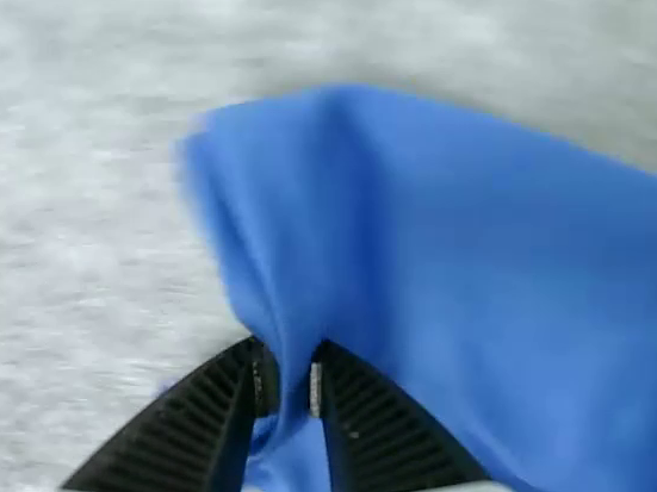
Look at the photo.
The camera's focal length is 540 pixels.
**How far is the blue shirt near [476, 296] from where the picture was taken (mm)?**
155 mm.

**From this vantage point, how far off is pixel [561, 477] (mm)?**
165 mm.

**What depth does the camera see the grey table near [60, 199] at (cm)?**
15.7 cm.

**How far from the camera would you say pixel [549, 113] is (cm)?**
14.6 cm.

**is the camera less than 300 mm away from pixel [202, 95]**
Yep.

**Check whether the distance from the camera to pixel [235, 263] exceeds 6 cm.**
Yep.

